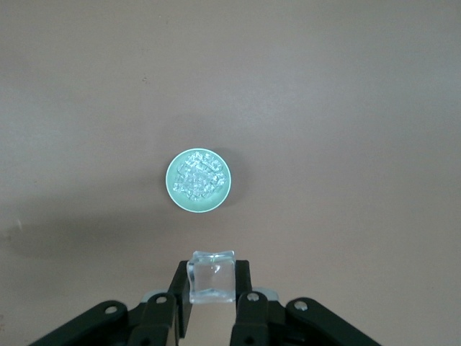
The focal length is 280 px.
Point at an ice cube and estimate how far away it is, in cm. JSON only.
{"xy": [212, 276], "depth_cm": 14.4}
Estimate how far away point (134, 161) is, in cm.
61.5
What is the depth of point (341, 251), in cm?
66.0
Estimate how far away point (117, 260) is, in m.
0.65
